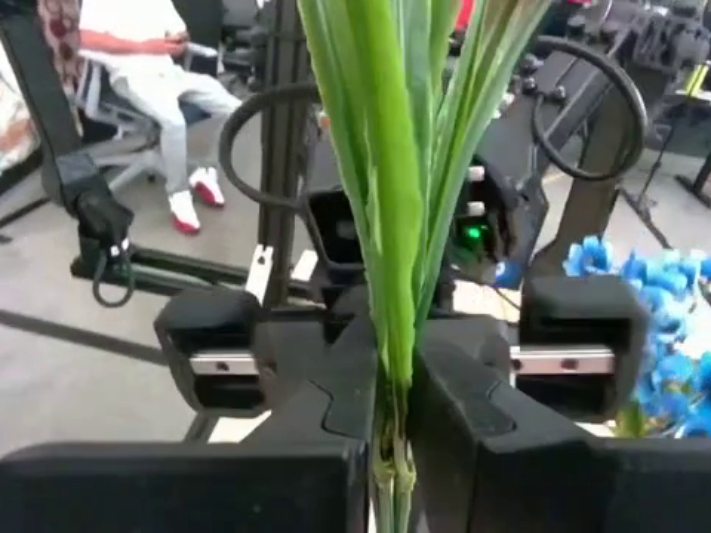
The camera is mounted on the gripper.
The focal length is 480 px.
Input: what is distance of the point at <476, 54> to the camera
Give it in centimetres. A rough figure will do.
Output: It's roughly 9 centimetres from the lens.
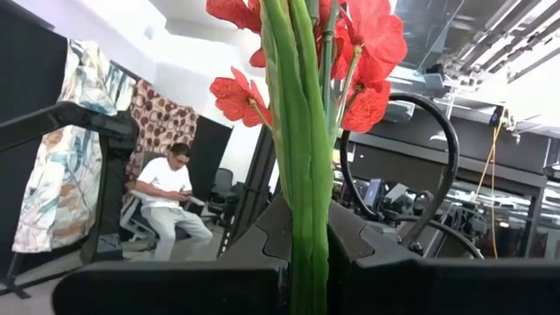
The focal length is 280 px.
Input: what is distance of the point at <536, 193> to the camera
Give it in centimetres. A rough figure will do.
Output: It's roughly 428 centimetres from the lens.
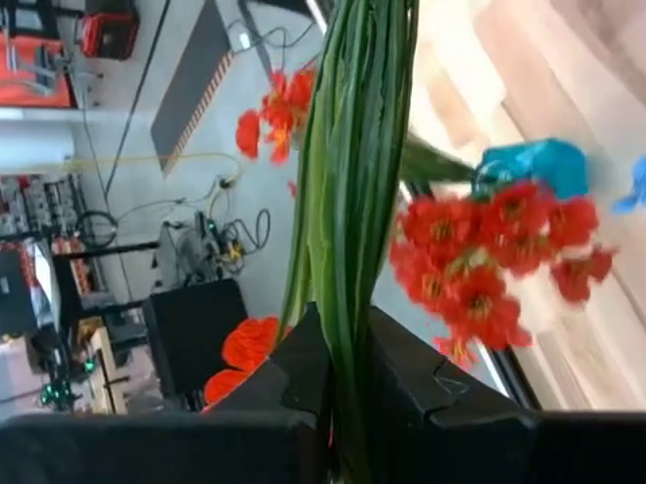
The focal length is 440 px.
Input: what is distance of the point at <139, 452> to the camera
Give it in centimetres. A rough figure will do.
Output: It's roughly 4 centimetres from the lens.
